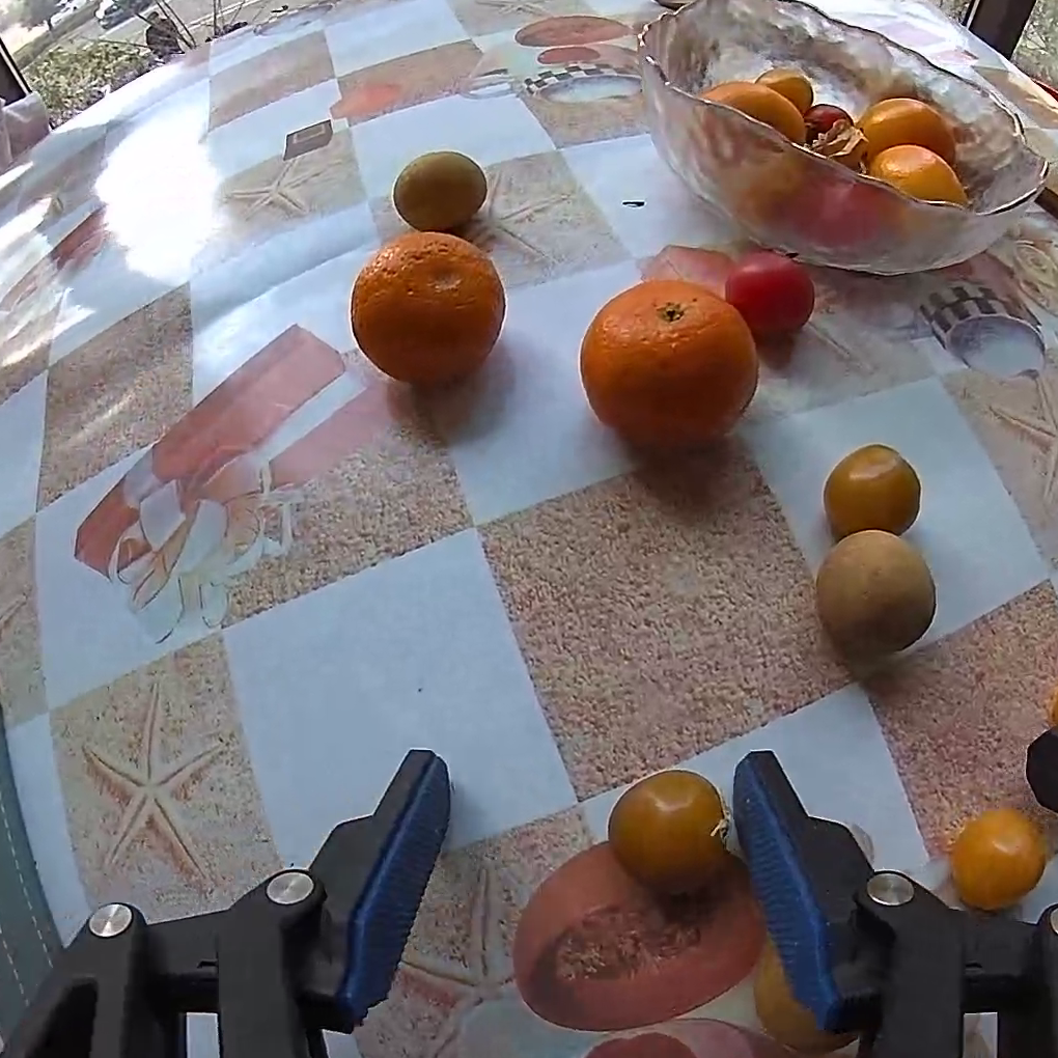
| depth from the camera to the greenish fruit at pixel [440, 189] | 0.15m |
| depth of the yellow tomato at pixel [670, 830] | 0.10m |
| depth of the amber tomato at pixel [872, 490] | 0.12m |
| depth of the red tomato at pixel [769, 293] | 0.14m |
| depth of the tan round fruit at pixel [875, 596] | 0.11m |
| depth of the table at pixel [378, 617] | 0.13m |
